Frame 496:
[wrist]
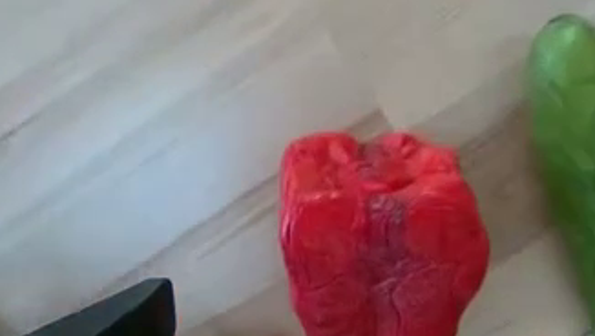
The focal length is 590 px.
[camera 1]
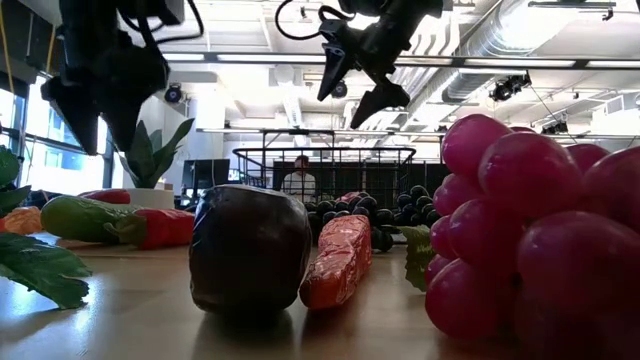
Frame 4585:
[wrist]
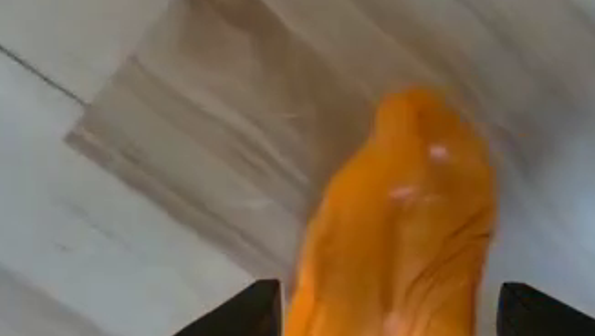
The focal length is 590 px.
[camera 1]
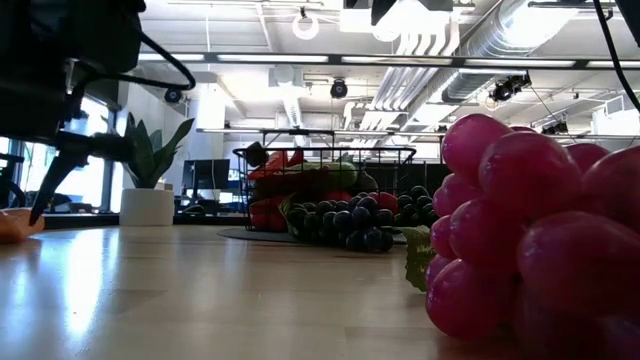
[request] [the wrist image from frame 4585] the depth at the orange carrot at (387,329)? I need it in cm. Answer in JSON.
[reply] {"result_cm": 10.6}
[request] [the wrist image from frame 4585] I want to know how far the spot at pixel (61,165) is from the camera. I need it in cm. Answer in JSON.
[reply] {"result_cm": 11.4}
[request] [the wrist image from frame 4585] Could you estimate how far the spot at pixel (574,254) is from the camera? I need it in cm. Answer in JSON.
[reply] {"result_cm": 12.3}
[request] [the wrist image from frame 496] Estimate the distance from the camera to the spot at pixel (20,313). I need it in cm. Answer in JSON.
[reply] {"result_cm": 21.9}
